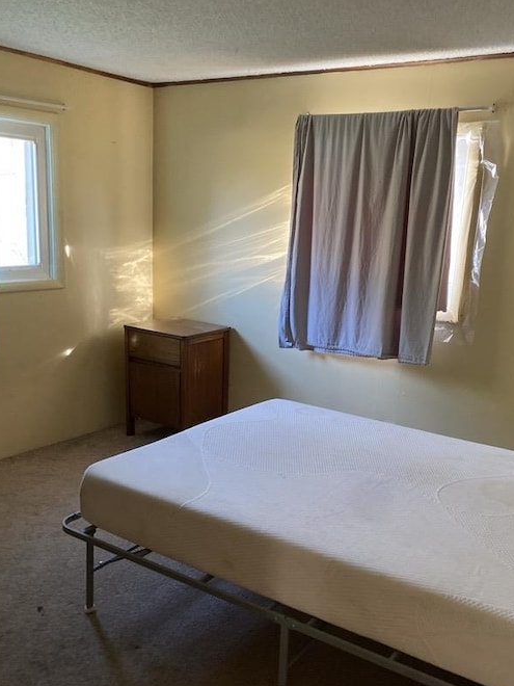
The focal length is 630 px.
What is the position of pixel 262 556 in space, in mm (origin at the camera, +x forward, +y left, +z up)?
(1725, -14, -590)

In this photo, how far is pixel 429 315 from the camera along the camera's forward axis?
3.24m

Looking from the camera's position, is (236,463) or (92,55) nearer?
(236,463)

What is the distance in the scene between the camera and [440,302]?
3.30m

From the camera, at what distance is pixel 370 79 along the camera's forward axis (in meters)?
3.39

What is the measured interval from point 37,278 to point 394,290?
2.03 m

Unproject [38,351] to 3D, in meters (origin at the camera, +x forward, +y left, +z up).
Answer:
(3.73, 1.28, -0.05)

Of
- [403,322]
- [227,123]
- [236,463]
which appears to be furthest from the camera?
[227,123]

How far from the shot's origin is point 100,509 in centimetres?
207

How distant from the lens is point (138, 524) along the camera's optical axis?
77.3 inches

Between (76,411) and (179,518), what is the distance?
91.0 inches

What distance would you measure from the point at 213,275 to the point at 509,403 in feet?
6.40

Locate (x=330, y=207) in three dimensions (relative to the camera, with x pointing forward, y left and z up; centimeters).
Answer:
(348, -40, 73)

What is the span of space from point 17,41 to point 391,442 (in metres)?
2.61

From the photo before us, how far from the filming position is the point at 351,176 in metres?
3.39

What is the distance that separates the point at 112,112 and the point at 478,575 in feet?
11.2

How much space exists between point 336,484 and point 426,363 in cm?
141

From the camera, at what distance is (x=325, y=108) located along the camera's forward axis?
3.56m

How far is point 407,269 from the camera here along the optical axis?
3253 mm

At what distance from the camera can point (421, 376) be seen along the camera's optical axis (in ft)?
11.3

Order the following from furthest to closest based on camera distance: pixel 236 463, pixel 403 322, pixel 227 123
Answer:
pixel 227 123, pixel 403 322, pixel 236 463

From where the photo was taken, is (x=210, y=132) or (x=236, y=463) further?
(x=210, y=132)

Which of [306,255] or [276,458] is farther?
[306,255]
